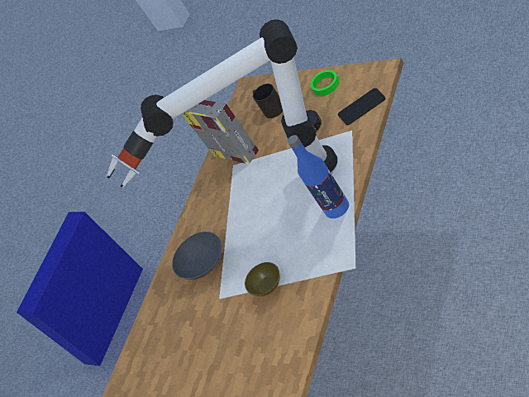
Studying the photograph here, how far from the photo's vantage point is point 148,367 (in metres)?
2.212

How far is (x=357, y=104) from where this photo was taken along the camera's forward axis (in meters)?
2.468

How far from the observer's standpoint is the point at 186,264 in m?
2.377

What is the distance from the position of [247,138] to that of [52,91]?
3062mm

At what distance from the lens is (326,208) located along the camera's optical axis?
2202 millimetres

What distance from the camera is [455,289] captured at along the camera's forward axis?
2.944m

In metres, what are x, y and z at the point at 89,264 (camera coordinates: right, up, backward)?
(-0.765, -0.288, -3.475)

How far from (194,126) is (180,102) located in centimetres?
36.7

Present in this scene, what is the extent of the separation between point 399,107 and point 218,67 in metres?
1.727

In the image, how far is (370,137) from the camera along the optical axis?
7.761ft

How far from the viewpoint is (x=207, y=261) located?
92.60 inches

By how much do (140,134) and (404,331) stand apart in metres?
1.316

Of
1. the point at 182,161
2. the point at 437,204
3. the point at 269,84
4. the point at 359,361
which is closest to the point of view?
the point at 269,84

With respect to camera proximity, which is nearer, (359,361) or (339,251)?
(339,251)

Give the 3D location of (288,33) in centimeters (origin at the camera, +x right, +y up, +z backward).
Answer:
(6.2, 42.1, -202.7)

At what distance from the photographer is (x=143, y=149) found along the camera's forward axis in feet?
7.238

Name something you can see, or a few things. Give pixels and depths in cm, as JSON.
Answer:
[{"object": "mug", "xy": [268, 100], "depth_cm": 257.0}, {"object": "phone", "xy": [361, 106], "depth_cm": 245.4}]

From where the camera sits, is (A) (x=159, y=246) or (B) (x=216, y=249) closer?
(B) (x=216, y=249)
